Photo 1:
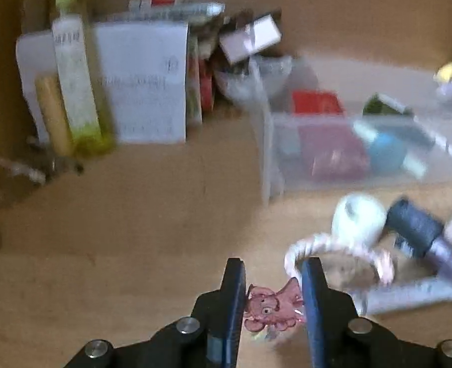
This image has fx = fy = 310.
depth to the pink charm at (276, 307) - 117 millimetres.
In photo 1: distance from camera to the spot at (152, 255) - 221 millimetres.
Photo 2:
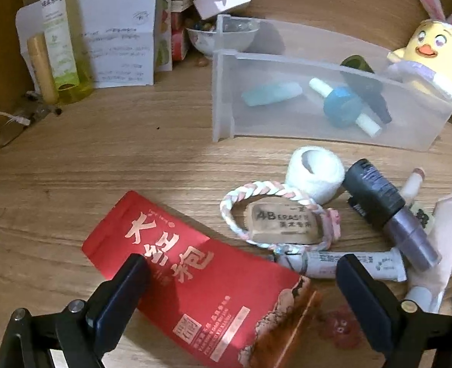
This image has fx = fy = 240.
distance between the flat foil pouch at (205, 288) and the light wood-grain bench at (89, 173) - 136 millimetres.
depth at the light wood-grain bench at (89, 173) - 171 millimetres.
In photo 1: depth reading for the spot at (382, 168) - 245 millimetres.
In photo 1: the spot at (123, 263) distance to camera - 216 millimetres.
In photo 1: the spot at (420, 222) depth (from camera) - 182 millimetres.
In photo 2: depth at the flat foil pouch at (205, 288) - 102 millimetres.
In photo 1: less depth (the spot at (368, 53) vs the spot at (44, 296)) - The spot at (44, 296).
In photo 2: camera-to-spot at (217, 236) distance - 140 millimetres.
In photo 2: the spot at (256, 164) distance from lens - 181 millimetres.
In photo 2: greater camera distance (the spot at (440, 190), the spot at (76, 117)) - The spot at (76, 117).
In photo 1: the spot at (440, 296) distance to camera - 154 millimetres.
